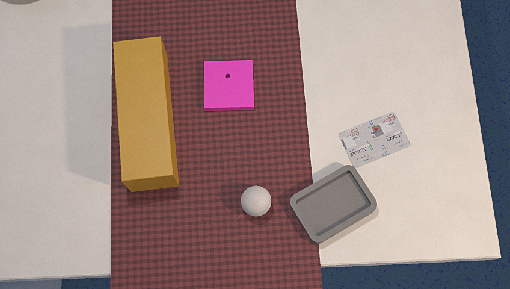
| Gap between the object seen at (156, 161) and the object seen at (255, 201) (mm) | 87 |
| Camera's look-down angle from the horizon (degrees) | 73 |
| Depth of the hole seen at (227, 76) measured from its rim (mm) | 10 |
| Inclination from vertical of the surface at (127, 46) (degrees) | 90 |
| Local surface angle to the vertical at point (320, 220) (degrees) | 90 |
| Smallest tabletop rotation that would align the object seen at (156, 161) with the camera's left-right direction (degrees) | 83 |
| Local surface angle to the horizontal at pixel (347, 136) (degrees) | 0 |
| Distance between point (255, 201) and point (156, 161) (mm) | 136 |
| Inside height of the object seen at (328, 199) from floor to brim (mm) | 8 |
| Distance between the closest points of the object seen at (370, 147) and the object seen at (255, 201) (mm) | 124 |
